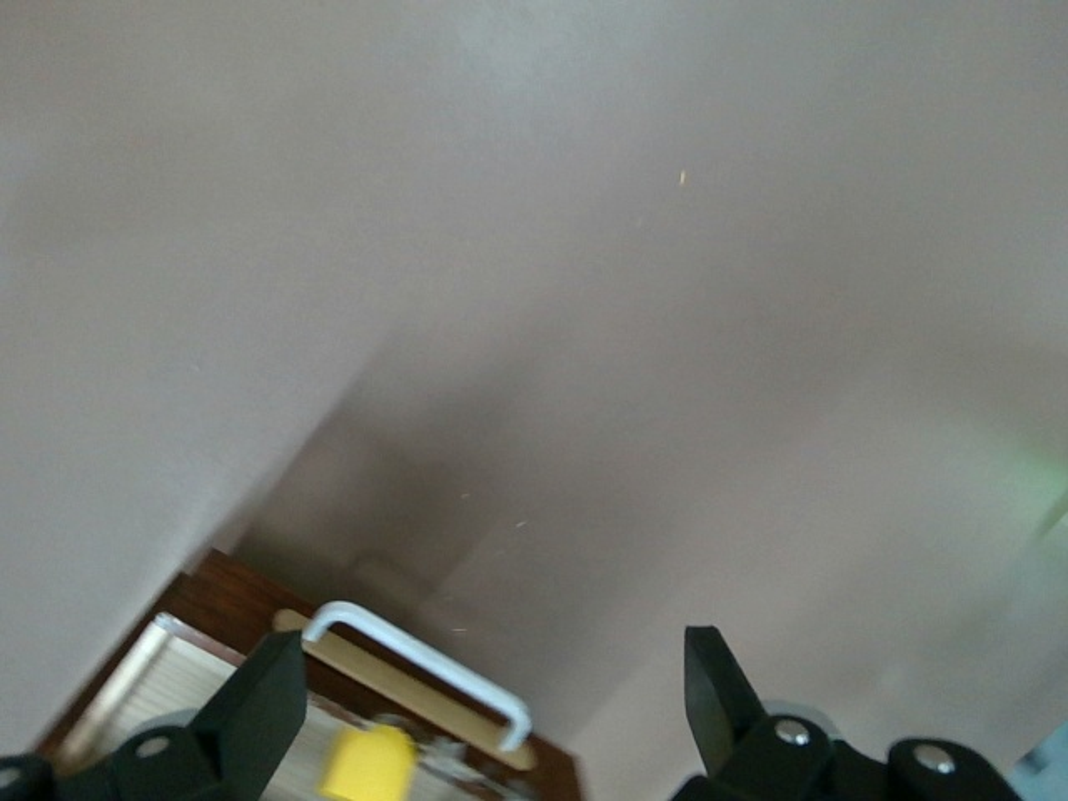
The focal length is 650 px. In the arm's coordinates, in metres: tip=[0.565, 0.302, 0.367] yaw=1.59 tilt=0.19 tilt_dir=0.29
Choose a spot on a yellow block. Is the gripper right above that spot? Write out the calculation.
Yellow block: at (372, 763)
Where the gripper would land: (494, 340)
Error right in the image ≈ -0.087 m
Error up in the image ≈ -0.236 m
Image right, in the arm's axes = (cos(yaw), sin(yaw)) = (cos(1.59), sin(1.59)) = (-0.019, 1.000)
Image up, in the arm's axes = (-sin(yaw), cos(yaw)) = (-1.000, -0.019)
Move = error right × image right + error up × image up = -0.087 × (-0.019, 1.000) + (-0.236) × (-1.000, -0.019) = (0.238, -0.083) m
New position = tip + move = (0.565, 0.302) + (0.238, -0.083) = (0.803, 0.219) m
Distance to move = √(0.238² + (-0.083)²) = 0.252 m
Lined up (within 0.02 m)? 0.252 ≥ 0.02, so no
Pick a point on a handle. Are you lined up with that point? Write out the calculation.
Handle: at (331, 613)
Where the gripper would land: (494, 340)
Error right in the image ≈ -0.109 m
Error up in the image ≈ -0.141 m
Image right, in the arm's axes = (cos(yaw), sin(yaw)) = (cos(1.59), sin(1.59)) = (-0.019, 1.000)
Image up, in the arm's axes = (-sin(yaw), cos(yaw)) = (-1.000, -0.019)
Move = error right × image right + error up × image up = -0.109 × (-0.019, 1.000) + (-0.141) × (-1.000, -0.019) = (0.143, -0.106) m
New position = tip + move = (0.565, 0.302) + (0.143, -0.106) = (0.708, 0.196) m
Distance to move = √(0.143² + (-0.106)²) = 0.178 m
Lined up (within 0.02 m)? 0.178 ≥ 0.02, so no
